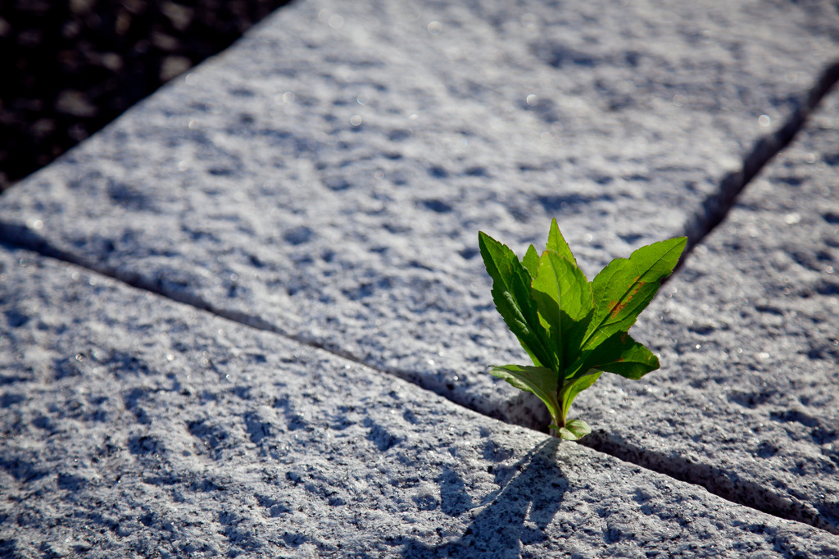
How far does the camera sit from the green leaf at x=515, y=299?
31.8 cm

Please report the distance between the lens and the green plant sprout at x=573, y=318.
31.0 cm

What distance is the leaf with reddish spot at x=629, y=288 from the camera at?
30.9 cm

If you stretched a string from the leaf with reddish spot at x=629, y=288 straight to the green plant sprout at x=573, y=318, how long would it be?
2.2 cm

